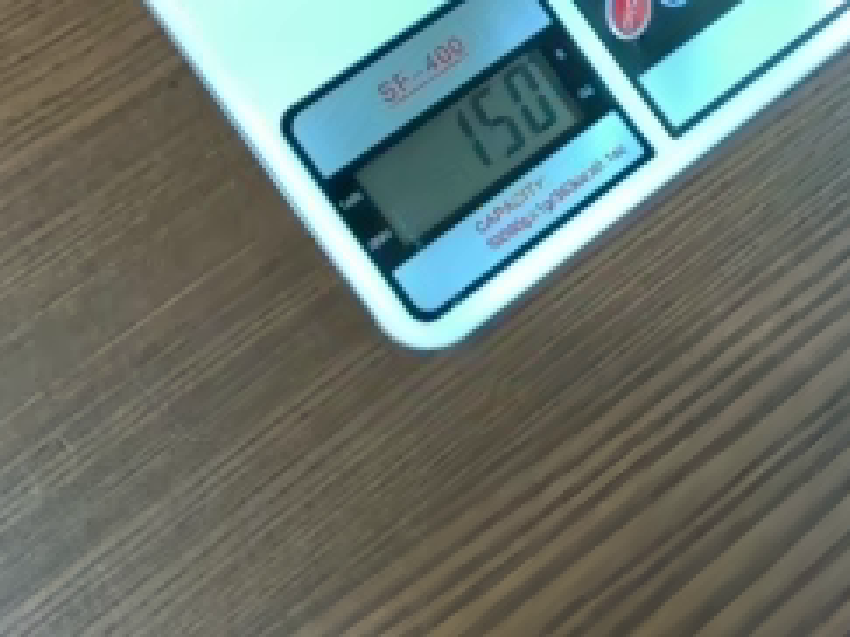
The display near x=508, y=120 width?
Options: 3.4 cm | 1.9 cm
1.9 cm
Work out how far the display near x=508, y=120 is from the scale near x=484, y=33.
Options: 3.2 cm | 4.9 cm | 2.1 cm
2.1 cm
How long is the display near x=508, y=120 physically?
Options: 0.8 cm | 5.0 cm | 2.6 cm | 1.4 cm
5.0 cm
